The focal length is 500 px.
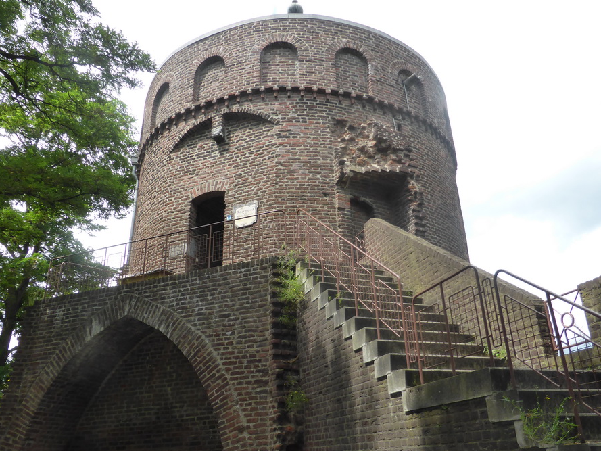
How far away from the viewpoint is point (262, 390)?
24.8 feet

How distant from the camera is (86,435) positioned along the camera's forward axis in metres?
10.4

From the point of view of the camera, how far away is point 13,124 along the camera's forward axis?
10915 mm

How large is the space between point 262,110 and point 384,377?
8.56 metres

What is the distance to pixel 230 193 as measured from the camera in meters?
12.0

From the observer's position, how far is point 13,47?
29.3 ft

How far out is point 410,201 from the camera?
40.5 feet

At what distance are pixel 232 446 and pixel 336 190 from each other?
248 inches

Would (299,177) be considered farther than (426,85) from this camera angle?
No

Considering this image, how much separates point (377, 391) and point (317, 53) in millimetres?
10063

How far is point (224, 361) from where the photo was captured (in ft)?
26.2

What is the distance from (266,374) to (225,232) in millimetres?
4734

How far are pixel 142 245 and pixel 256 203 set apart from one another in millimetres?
3634

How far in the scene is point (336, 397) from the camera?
6.55 meters

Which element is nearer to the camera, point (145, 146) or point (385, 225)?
point (385, 225)

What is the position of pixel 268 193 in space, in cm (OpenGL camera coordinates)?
(-73, 73, -1153)

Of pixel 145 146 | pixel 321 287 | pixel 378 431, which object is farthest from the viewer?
pixel 145 146

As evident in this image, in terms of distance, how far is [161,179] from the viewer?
13.3 metres

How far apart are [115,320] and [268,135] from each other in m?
5.58

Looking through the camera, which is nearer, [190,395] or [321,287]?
[321,287]

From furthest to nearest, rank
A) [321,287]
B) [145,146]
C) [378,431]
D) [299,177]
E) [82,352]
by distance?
[145,146]
[299,177]
[82,352]
[321,287]
[378,431]

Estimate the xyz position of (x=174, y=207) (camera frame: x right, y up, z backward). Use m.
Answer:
(-3.16, 0.44, -12.55)

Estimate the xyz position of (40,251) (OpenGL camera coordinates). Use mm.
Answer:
(-8339, -826, -16215)
